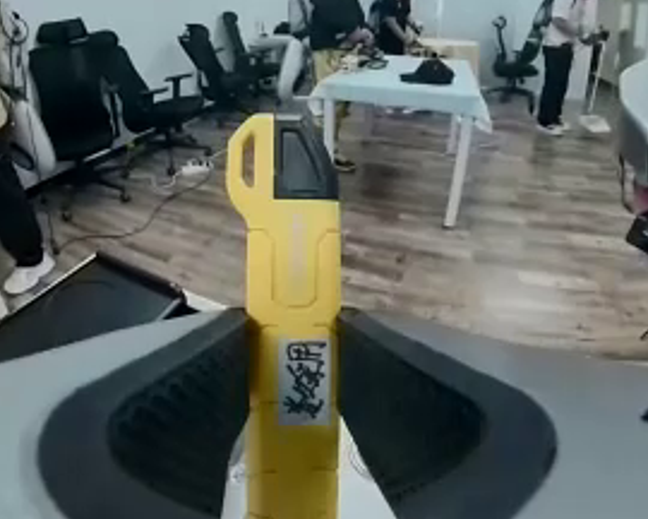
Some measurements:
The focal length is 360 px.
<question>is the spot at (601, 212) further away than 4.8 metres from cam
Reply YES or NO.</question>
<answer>NO</answer>
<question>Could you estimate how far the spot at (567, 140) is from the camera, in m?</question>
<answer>2.99 metres</answer>
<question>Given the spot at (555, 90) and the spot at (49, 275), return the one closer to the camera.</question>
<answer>The spot at (49, 275)</answer>
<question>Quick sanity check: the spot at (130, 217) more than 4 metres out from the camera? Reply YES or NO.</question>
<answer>NO</answer>
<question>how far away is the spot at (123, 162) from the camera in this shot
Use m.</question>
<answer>2.55 metres</answer>
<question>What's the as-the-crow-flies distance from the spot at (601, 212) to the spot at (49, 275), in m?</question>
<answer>3.08 metres</answer>
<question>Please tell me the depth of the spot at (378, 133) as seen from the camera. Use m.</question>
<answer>3.12 metres</answer>
